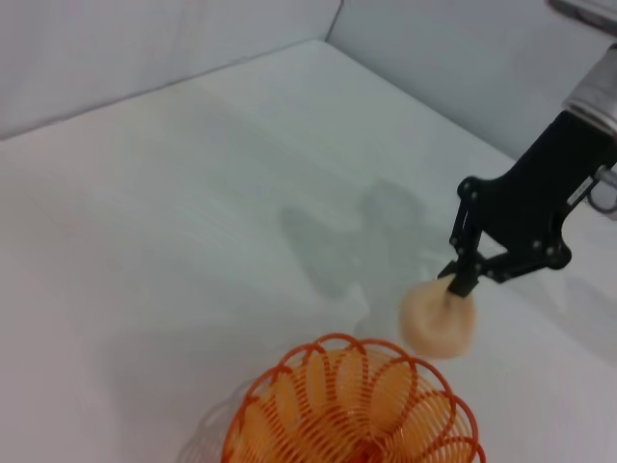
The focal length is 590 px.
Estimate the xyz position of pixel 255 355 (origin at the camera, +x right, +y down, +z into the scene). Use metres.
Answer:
(-0.031, 0.082, 0.397)

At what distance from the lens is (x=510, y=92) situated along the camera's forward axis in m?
0.809

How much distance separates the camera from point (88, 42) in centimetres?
46.9

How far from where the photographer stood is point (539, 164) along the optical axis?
1.187 ft

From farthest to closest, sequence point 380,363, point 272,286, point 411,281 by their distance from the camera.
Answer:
point 411,281 > point 272,286 > point 380,363

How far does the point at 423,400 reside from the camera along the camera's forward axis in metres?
0.381

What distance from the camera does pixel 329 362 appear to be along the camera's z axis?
36.4cm

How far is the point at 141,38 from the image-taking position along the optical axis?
20.51 inches

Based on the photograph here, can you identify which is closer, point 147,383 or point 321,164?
point 147,383

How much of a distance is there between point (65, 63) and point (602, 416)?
524 mm

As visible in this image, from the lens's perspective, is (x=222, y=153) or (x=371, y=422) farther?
(x=222, y=153)

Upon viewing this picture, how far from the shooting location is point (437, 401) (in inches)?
14.93

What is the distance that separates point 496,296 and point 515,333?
0.043 metres

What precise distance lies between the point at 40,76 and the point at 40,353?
22.3 cm

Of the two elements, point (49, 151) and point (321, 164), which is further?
point (321, 164)

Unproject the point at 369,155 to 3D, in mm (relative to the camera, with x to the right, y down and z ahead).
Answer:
(78, -91, 680)

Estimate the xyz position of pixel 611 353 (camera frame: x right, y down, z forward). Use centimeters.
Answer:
(30.1, 11.6, 57.6)

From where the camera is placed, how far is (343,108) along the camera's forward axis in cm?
74.7

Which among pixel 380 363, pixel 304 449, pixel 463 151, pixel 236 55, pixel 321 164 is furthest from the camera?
pixel 463 151

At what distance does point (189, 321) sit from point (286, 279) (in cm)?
9.8

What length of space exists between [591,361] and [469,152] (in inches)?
13.49

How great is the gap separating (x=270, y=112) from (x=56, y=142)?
0.833ft

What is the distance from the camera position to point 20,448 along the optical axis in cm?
29.6
